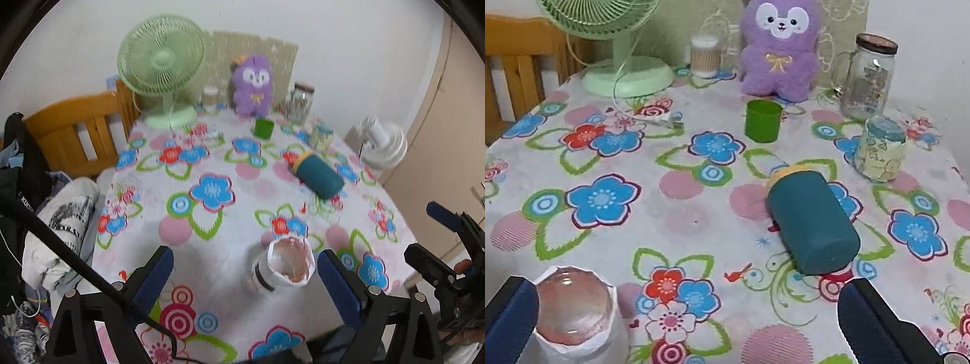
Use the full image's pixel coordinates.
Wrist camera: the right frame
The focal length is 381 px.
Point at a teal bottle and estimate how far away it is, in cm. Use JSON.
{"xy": [810, 226], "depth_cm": 33.0}
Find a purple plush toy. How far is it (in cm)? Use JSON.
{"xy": [780, 37], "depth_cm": 59.7}
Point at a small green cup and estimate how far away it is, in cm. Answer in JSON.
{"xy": [764, 120], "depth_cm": 51.2}
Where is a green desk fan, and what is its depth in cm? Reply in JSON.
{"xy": [601, 1], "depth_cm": 51.3}
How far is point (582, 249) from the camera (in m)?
0.365
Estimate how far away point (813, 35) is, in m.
0.607
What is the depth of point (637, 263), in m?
0.353
